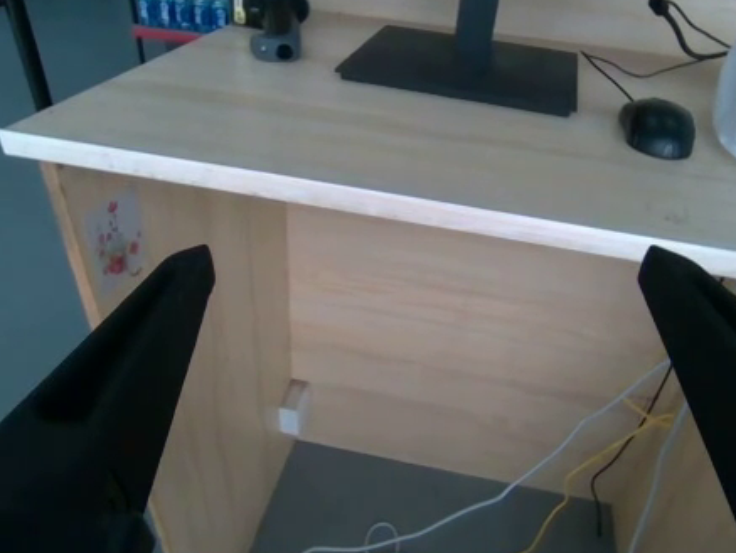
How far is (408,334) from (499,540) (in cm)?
48.9

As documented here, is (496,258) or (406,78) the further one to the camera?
(496,258)

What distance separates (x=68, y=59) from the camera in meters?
2.498

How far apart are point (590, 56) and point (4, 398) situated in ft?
5.088

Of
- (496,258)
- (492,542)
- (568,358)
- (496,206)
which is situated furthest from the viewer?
(492,542)

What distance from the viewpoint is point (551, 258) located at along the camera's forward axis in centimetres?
91.6

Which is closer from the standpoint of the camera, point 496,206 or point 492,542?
point 496,206

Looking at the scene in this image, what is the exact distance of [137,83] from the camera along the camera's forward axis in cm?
49.5

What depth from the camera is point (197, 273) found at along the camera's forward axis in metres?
0.121

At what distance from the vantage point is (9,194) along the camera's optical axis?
2.018m

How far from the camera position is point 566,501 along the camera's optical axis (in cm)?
119.4

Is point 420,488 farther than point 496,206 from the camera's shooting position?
Yes

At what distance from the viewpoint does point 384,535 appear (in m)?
1.166

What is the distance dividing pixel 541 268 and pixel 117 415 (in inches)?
35.87

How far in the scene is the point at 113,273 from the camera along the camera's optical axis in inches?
21.14

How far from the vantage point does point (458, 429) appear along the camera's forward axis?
120.5 centimetres

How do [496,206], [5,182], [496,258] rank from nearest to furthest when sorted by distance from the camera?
1. [496,206]
2. [496,258]
3. [5,182]

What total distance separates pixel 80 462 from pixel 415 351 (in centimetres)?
103.8

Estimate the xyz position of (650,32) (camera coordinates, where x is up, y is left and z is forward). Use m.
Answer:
(0.310, -0.361, 0.698)

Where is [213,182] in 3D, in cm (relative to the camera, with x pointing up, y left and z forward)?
(6.3, 10.5, 38.3)

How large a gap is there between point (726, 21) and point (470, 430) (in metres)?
0.867

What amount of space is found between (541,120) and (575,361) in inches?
25.87

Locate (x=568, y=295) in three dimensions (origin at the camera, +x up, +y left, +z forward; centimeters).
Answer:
(-3.4, -34.9, 95.4)
